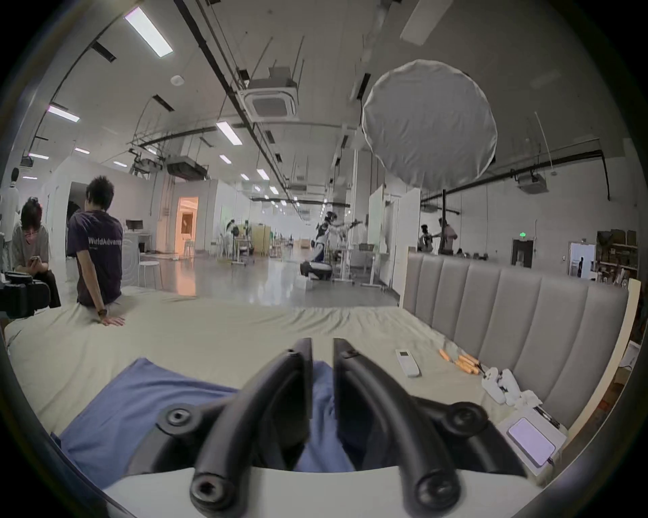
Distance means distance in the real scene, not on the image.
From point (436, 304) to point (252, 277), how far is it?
12.592ft

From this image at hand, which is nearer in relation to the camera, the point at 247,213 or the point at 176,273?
the point at 176,273

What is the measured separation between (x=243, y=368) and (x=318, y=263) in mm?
3708

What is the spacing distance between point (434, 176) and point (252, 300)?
261.4cm

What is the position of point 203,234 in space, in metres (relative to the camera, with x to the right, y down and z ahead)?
(-4.493, -0.919, 6.185)

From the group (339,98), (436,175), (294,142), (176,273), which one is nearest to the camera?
(436,175)

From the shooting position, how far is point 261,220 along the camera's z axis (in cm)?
688.9

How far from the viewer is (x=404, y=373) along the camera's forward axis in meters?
0.484

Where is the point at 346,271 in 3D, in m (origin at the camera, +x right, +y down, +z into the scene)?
(0.586, 0.313, 4.948)

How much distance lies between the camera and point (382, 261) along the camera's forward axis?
423.1 cm

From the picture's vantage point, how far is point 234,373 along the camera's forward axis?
43.4 cm

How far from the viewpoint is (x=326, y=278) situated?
4.156 meters

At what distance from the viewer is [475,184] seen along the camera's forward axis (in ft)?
18.908

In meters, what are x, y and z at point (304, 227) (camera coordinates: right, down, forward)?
(-0.736, -1.185, 6.970)

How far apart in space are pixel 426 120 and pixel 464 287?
919mm

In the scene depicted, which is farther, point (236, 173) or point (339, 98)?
point (236, 173)

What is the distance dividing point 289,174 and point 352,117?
12.524 feet

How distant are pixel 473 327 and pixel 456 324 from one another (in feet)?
0.307

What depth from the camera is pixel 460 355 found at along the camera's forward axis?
1.721 feet

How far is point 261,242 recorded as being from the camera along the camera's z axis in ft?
21.620

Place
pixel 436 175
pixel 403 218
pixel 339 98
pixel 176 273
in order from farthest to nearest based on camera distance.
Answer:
1. pixel 339 98
2. pixel 176 273
3. pixel 403 218
4. pixel 436 175

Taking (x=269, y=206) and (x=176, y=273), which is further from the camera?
(x=269, y=206)

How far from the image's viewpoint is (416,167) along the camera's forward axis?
104.4 centimetres
